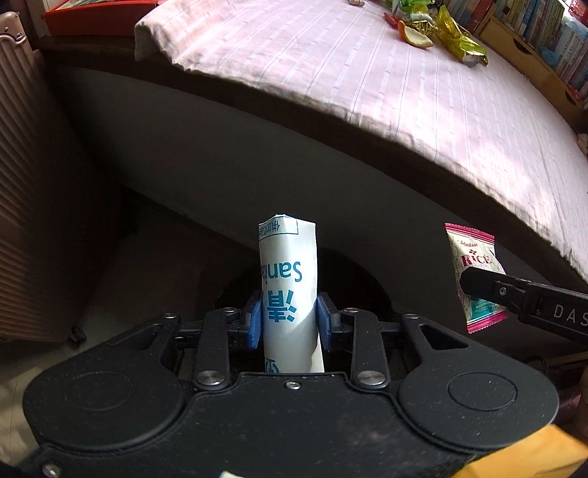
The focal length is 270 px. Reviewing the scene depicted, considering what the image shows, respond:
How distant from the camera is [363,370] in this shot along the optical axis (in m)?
0.063

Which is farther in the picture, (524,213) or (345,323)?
(524,213)

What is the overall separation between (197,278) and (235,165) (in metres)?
0.451

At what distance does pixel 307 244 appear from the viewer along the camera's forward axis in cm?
13.6

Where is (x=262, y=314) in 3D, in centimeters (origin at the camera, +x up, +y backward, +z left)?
(-4.0, -13.0, 1.4)

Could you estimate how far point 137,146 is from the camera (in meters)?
0.506

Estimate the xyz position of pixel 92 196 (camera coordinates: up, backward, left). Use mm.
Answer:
(84, -532, 480)

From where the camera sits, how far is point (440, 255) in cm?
43.0

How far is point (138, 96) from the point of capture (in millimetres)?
350

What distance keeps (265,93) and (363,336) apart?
217 millimetres

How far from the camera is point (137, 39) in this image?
0.185 meters

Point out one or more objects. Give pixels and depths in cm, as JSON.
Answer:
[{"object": "rolled white packet", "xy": [287, 291], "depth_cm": 12.6}, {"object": "bed", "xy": [404, 110], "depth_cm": 23.6}]

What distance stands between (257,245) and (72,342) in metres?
0.673

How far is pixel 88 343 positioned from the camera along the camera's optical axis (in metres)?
0.623

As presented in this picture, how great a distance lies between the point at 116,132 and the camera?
19.00 inches

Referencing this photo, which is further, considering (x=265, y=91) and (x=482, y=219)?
(x=482, y=219)

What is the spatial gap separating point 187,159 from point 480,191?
47.3 cm

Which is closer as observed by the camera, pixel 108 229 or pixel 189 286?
pixel 108 229
